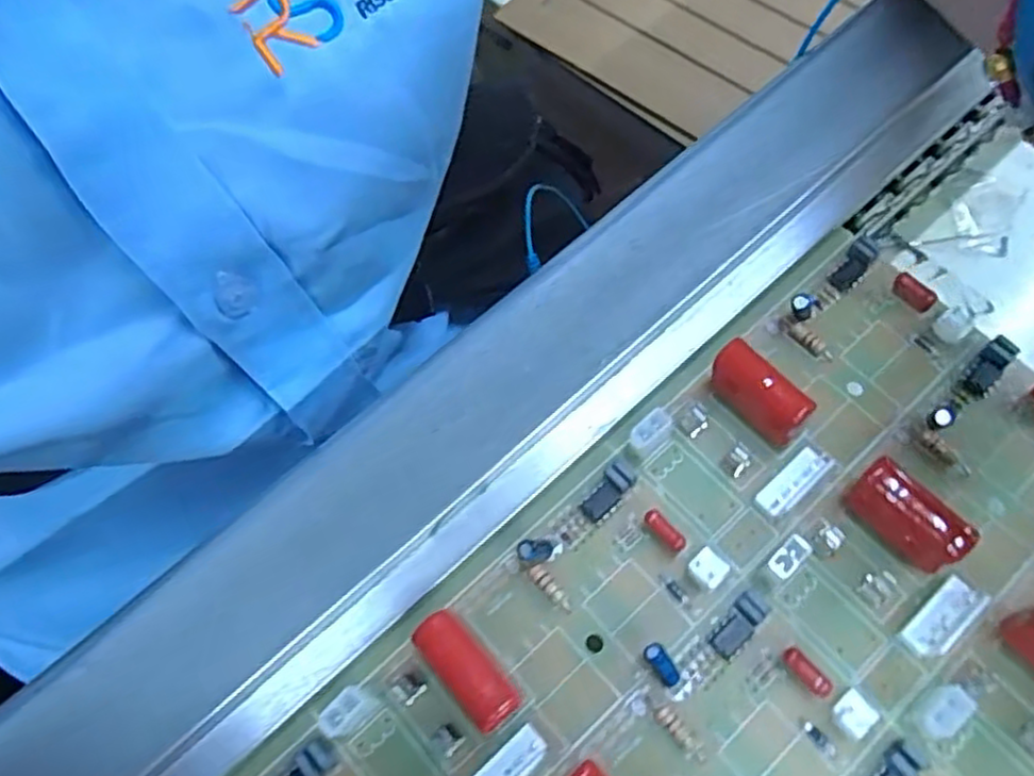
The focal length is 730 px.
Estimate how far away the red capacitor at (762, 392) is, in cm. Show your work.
Opposite edges: (716, 355), (800, 430)
Physical size ≈ 2.8 cm
Size in pixels = √((800 − 716)² + (430 − 355)²) = 113 px
Depth = focal length × physical size ÷ size in pixels = 730 × 2.8 ÷ 113 = 18.1 cm
